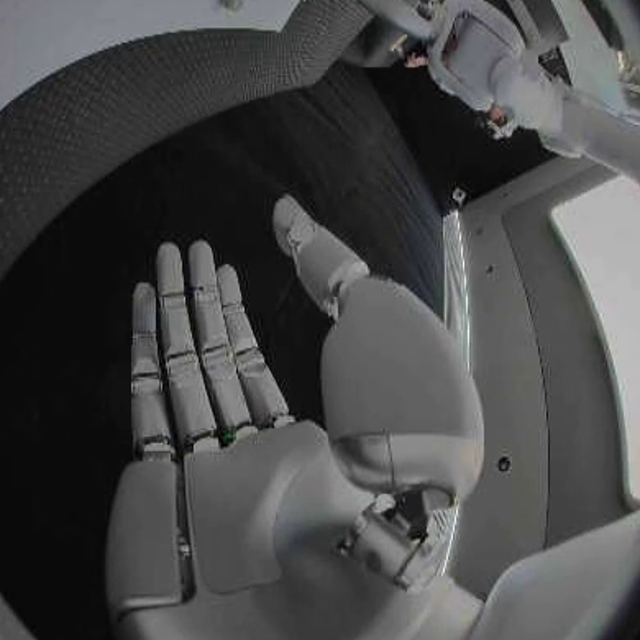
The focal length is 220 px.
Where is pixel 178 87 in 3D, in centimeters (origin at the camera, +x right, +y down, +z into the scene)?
(-17.4, -23.3, 17.4)

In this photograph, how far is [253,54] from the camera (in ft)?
0.787

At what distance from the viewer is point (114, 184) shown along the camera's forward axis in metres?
0.180

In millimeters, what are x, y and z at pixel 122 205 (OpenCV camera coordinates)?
(-255, -115, 194)

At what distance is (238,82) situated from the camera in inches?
10.99

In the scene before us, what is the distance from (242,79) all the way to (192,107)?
0.367 ft

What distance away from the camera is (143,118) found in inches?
6.45

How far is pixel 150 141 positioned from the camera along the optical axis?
0.679 feet

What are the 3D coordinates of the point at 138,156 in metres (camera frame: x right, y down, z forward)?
(-0.251, -0.180, 0.203)

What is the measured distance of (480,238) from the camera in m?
2.191

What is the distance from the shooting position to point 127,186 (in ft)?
0.641

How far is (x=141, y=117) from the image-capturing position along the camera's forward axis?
0.522 ft

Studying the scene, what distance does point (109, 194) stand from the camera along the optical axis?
0.176 m
